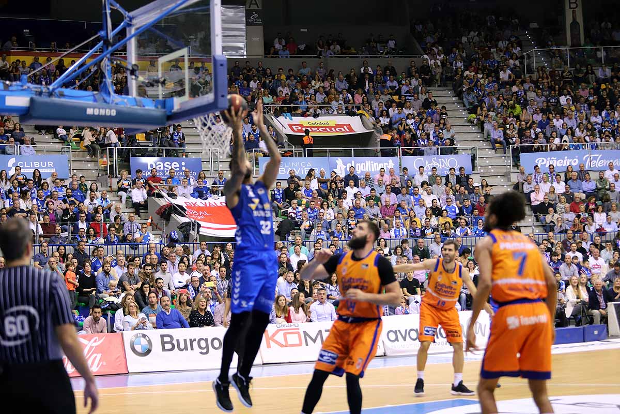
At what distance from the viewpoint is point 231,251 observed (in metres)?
18.2

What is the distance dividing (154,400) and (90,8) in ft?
85.4

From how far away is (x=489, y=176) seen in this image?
26484mm

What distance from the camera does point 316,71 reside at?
30906 millimetres

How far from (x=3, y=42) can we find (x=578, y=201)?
72.2 ft

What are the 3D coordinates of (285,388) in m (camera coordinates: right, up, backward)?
(-0.38, -2.79, -11.66)

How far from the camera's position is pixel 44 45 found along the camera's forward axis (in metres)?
30.0

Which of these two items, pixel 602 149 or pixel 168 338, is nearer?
pixel 168 338

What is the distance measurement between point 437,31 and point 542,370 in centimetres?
3059

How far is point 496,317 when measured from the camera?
20.1 feet

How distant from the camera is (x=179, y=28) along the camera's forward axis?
833 cm

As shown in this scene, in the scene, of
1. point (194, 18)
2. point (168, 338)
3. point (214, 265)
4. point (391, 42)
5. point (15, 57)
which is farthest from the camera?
point (391, 42)

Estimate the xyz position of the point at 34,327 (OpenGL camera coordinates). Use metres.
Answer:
(-1.73, -0.75, -4.73)

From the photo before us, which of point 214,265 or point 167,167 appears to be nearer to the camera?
point 214,265

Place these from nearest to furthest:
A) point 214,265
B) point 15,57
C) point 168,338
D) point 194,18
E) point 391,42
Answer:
point 194,18 → point 168,338 → point 214,265 → point 15,57 → point 391,42

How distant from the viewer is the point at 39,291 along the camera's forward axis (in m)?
4.75

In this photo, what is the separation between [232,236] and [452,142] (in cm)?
1042

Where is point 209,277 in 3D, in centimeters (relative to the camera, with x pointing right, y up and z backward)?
(-224, -157, -1681)

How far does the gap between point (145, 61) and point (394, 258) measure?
1164cm

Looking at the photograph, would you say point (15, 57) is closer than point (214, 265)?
No

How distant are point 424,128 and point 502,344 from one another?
2201 centimetres

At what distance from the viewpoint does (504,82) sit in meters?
31.1

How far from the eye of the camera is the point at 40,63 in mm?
26422
